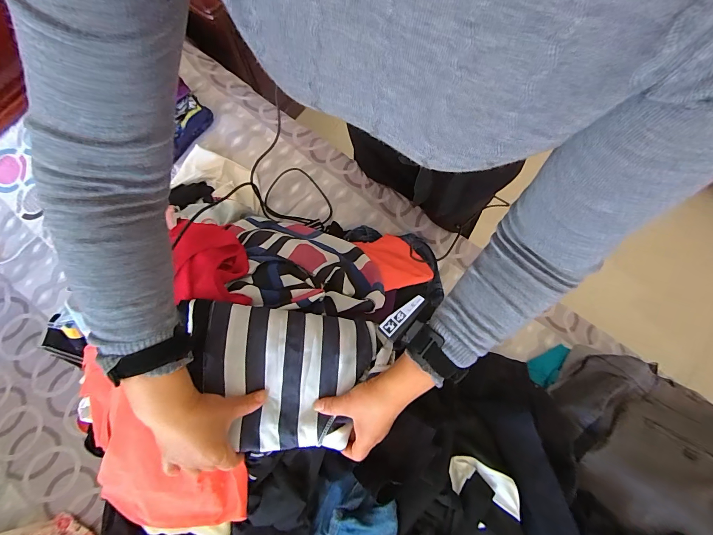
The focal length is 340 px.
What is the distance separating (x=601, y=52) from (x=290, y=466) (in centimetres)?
51.3

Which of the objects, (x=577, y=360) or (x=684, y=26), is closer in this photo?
(x=684, y=26)

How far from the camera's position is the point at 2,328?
75.4 centimetres

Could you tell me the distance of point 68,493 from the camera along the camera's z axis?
670 millimetres

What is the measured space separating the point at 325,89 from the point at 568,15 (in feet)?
0.488

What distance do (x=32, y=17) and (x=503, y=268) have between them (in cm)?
37.5

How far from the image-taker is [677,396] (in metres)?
0.589

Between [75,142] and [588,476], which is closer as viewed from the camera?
[75,142]

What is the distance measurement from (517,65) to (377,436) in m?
0.373

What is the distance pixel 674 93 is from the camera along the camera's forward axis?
152mm

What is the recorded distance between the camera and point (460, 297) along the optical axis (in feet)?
1.159

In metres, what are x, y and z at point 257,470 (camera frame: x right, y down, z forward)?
(-0.130, 0.269, 0.443)

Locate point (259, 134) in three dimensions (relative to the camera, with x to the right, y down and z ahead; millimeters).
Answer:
(-245, -338, 866)

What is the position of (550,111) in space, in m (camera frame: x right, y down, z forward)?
(0.107, -0.086, 0.186)

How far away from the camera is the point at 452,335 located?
13.49 inches

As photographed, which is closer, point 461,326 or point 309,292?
point 461,326

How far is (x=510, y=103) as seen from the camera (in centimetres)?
19.3

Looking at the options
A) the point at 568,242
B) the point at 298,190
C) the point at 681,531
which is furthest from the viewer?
the point at 298,190

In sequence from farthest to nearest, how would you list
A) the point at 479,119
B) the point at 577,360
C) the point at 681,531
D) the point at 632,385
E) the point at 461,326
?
the point at 577,360
the point at 632,385
the point at 681,531
the point at 461,326
the point at 479,119

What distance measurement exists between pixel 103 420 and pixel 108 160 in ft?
1.834

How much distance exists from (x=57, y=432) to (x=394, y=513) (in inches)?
28.08

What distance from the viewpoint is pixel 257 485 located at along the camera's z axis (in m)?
0.443

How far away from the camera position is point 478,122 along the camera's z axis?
0.210m
